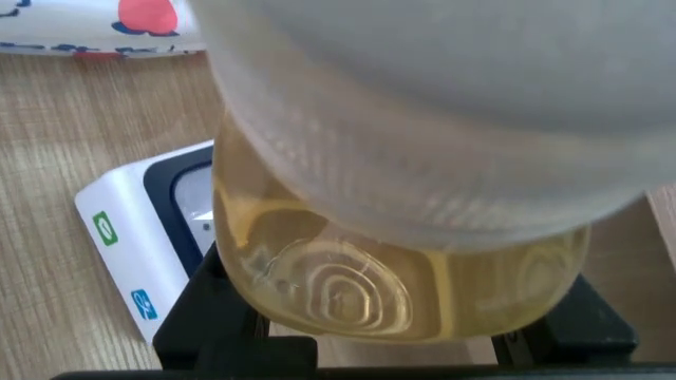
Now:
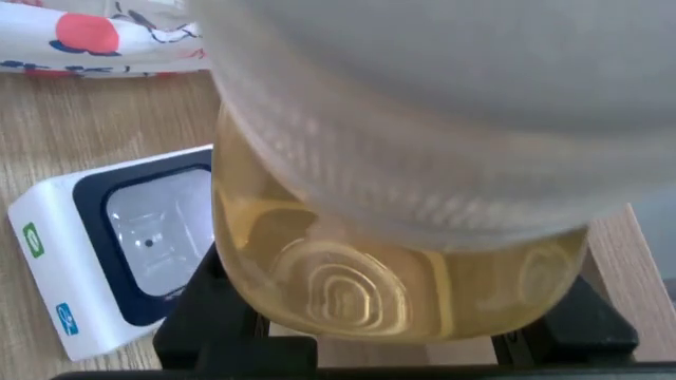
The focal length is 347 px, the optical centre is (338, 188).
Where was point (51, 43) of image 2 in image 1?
[113, 25]
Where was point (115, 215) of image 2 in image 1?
[183, 201]
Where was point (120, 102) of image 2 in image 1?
[163, 83]
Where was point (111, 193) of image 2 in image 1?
[179, 179]
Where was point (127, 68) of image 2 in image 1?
[172, 47]
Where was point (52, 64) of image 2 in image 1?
[102, 46]
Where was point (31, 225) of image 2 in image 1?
[102, 213]
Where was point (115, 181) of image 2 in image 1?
[180, 166]
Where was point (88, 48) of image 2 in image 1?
[148, 28]
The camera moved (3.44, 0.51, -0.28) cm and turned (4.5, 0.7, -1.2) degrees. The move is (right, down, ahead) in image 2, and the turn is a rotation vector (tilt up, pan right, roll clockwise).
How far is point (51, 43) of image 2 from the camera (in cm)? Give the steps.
Match in image 1: (113, 25)
Lens distortion: small
With the camera's turn undone = (113, 25) rotated by (-4.5, -0.7, 1.2) degrees = (118, 52)
Disparity in x = 118 - 51 = 67 px
Pixels from centre = 118 - 338 = -220 px
Depth = (focal length * move right - pixels from centre * move ahead) / disparity = (347 * 3.44 - (-220) * (-0.28)) / 67 = (1193.68 - 61.6) / 67 = 1132.08 / 67 = 16.9 cm
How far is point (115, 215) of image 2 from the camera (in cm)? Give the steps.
Match in image 1: (183, 201)
Lens distortion: small
With the camera's turn undone = (183, 201) rotated by (-4.5, -0.7, 1.2) degrees = (176, 225)
Disparity in x = 176 - 115 = 61 px
Pixels from centre = 176 - 338 = -162 px
Depth = (focal length * move right - pixels from centre * move ahead) / disparity = (347 * 3.44 - (-162) * (-0.28)) / 61 = (1193.68 - 45.36) / 61 = 1148.32 / 61 = 18.8 cm
